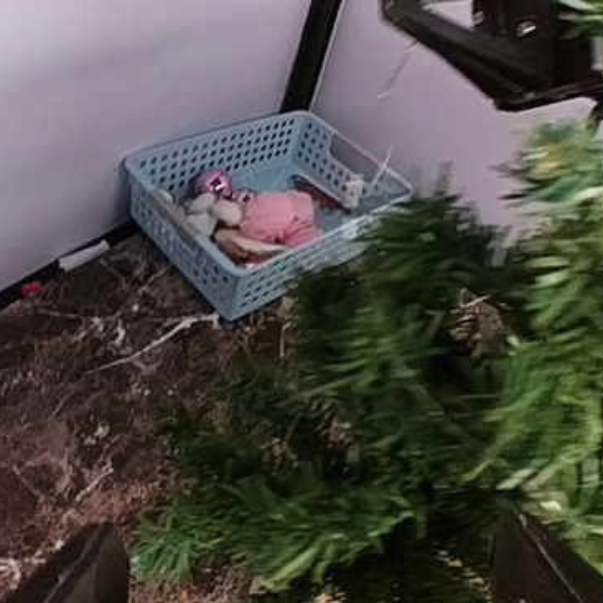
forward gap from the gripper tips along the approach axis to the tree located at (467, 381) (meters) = 0.050
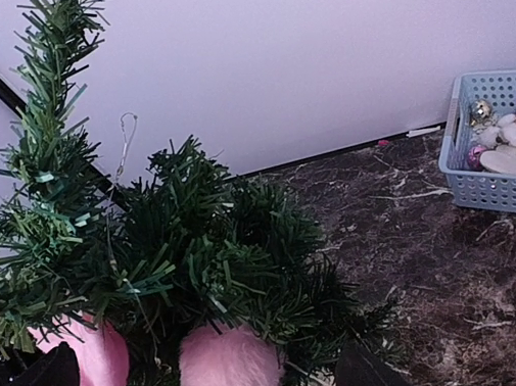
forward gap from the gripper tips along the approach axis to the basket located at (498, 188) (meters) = 0.231
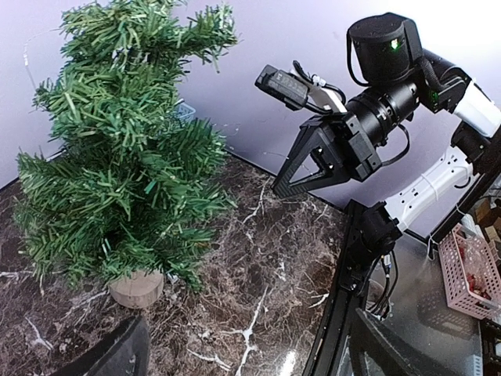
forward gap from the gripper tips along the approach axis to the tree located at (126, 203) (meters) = 0.094
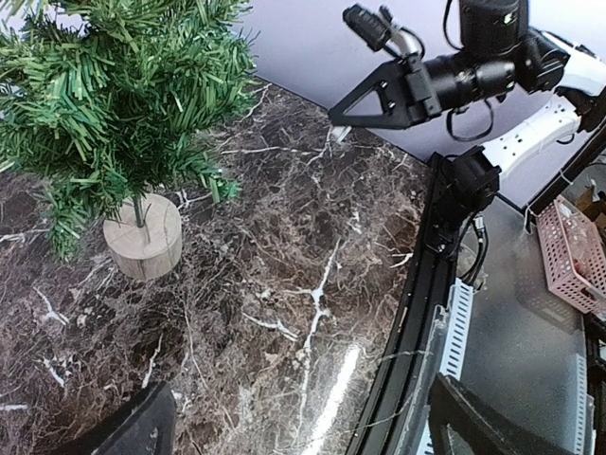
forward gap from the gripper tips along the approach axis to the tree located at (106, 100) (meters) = 0.106
